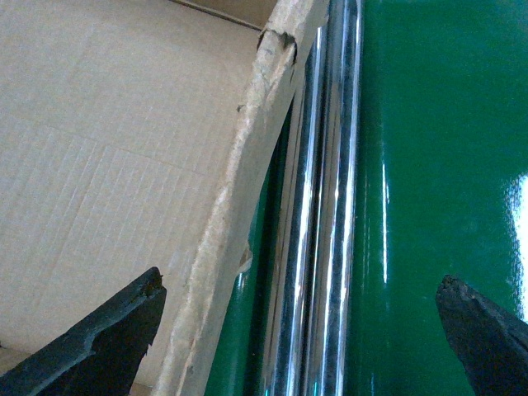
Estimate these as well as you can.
[request] In the left-right direction, how far is the shiny chrome rail at (326,207) from the fingers?
[reply] 3.7 cm to the right.
[request] find the forward offset of the shiny chrome rail at (326,207) from the fingertips along the gripper's axis
[reply] About 17.0 cm.
